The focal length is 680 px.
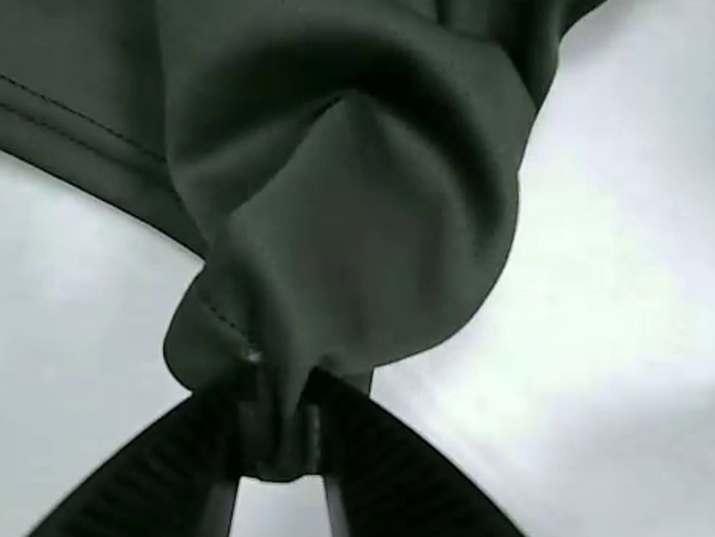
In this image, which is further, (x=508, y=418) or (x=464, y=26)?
(x=508, y=418)

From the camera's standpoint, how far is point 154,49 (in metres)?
0.164

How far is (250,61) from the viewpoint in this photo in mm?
146

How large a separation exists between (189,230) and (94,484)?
3.64 inches

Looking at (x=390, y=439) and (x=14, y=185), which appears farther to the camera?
(x=14, y=185)

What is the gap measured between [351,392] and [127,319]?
0.095m

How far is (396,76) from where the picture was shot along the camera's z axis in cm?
14.3

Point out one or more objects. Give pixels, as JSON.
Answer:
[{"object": "dark shirt", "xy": [336, 183]}]

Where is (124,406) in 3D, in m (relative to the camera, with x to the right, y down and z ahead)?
(-0.072, 0.043, 0.207)

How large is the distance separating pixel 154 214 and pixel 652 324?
5.07 inches

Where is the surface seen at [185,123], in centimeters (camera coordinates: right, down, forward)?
(-3.9, -3.3, 15.4)

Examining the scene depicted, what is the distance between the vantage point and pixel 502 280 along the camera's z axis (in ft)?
0.578

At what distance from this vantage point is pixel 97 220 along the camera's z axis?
187 mm

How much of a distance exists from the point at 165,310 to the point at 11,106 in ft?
0.218

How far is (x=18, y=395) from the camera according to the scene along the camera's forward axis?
0.691 feet

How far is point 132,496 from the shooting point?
93mm

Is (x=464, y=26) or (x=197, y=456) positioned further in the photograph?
(x=464, y=26)

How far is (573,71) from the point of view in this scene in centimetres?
15.8
